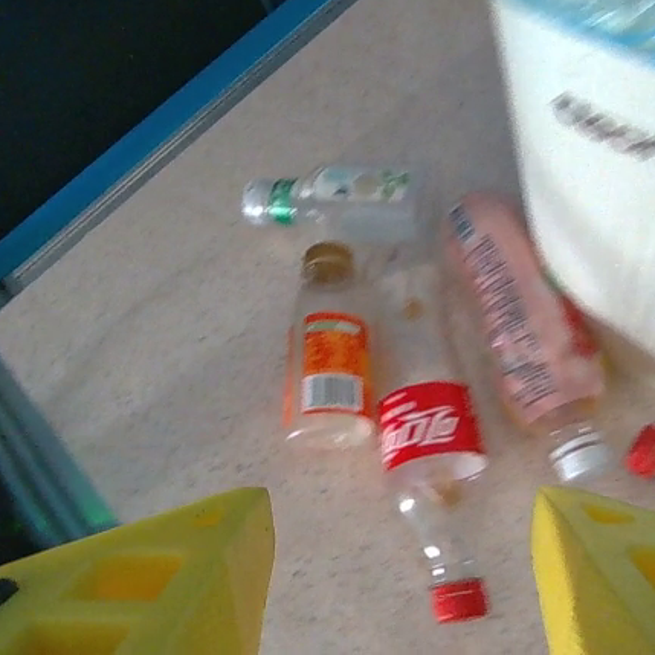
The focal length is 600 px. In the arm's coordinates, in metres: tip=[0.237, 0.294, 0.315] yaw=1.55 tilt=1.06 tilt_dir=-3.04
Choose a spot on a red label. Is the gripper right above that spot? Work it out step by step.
Red label: pixel (428, 419)
Spot straight below the gripper: (513, 640)
Gap right in the image: about -0.034 m
Gap up in the image: about 0.111 m
Image right, in the arm's axes = (cos(yaw), sin(yaw)) = (cos(1.55), sin(1.55)) = (0.021, 1.000)
Image up, in the arm's axes = (-sin(yaw), cos(yaw)) = (-1.000, 0.021)
Move = gap right * image right + gap up * image up = -0.034 * (0.021, 1.000) + 0.111 * (-1.000, 0.021) = (-0.112, -0.032) m
Goal = tip + move = (0.237, 0.294) + (-0.112, -0.032) = (0.125, 0.262) m
Distance to move = sqrt((-0.112)^2 + (-0.032)^2) = 0.116 m
Lined up (within 0.02 m)? 0.116 >= 0.02, so no
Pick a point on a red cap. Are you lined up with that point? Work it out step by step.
Red cap: pixel (461, 600)
Spot straight below the gripper: (513, 640)
Gap right in the image: about -0.023 m
Gap up in the image: about 0.017 m
Image right, in the arm's axes = (cos(yaw), sin(yaw)) = (cos(1.55), sin(1.55)) = (0.021, 1.000)
Image up, in the arm's axes = (-sin(yaw), cos(yaw)) = (-1.000, 0.021)
Move = gap right * image right + gap up * image up = -0.023 * (0.021, 1.000) + 0.017 * (-1.000, 0.021) = (-0.017, -0.023) m
Goal = tip + move = (0.237, 0.294) + (-0.017, -0.023) = (0.220, 0.271) m
Distance to move = sqrt((-0.017)^2 + (-0.023)^2) = 0.029 m
Lined up (within 0.02 m)? 0.029 >= 0.02, so no
